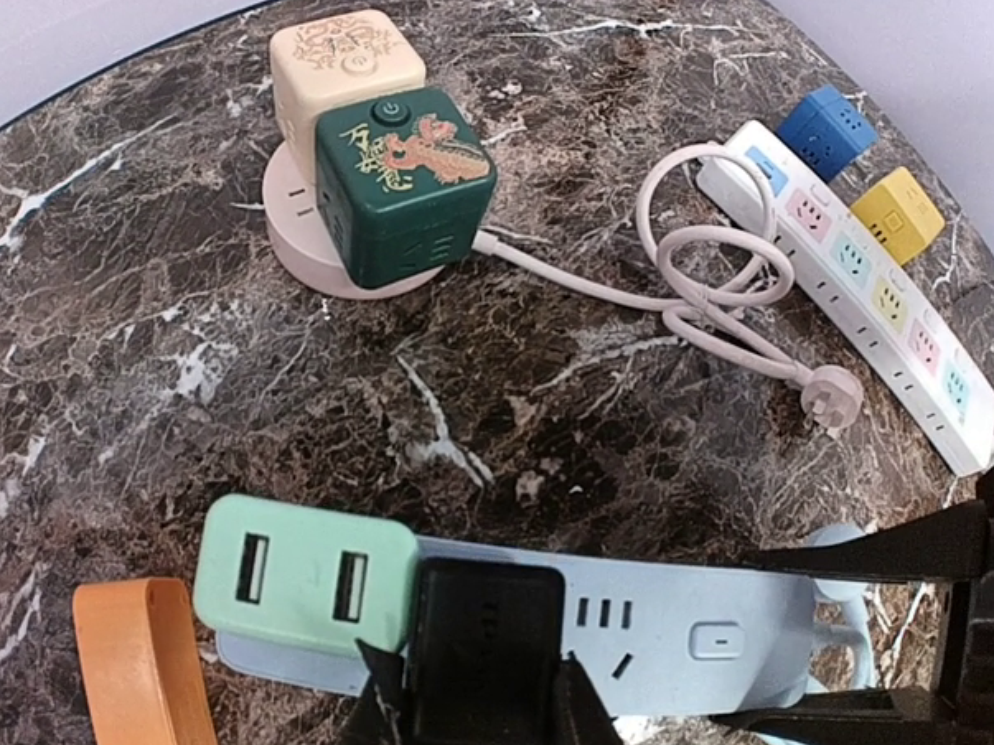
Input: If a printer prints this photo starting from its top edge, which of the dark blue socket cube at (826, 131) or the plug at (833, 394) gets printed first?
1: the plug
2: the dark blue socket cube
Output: 2
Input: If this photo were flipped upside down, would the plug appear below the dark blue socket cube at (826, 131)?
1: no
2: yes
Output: 1
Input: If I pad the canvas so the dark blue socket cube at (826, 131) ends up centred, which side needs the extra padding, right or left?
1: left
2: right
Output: 2
